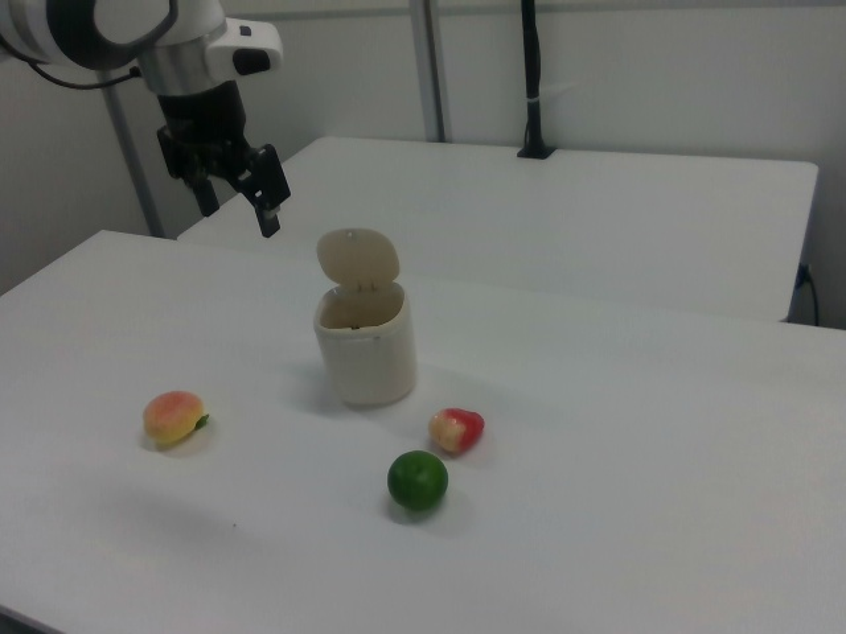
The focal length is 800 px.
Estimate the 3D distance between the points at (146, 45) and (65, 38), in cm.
6.9
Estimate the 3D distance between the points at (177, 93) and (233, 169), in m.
0.099
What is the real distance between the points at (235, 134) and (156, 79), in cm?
8.8
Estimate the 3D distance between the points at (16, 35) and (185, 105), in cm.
15.3
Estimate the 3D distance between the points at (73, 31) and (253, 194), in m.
0.243
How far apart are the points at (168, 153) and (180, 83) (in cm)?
14.0
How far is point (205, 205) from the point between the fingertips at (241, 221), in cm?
4.5
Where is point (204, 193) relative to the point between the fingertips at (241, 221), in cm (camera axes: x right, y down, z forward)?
-4.0, -3.0, 0.1
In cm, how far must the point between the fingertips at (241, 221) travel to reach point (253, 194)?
7.4
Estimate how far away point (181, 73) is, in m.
0.710
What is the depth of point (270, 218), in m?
0.825
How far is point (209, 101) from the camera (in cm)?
74.0
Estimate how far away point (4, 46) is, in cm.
65.1
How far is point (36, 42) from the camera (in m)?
0.616
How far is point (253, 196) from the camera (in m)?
0.806
